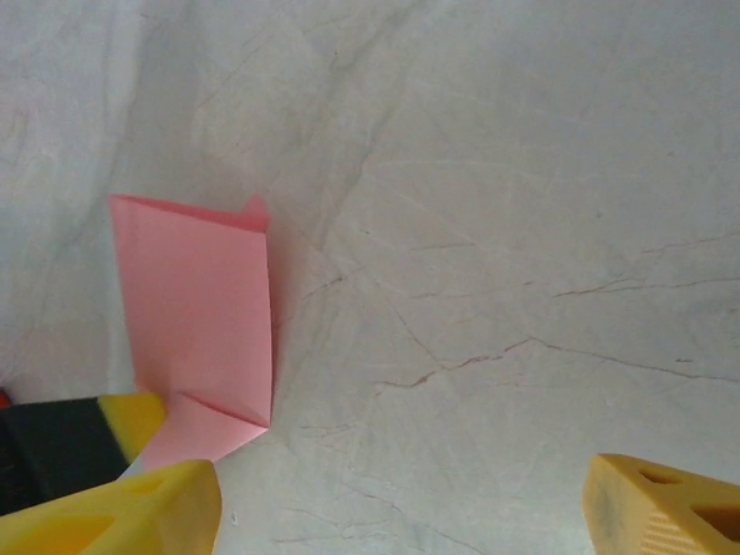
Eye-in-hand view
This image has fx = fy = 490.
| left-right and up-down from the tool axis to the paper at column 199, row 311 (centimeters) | left: 9.7 / down: 3.8 |
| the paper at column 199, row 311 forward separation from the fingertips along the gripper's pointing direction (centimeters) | 14.4 |
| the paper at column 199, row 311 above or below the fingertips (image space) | above |
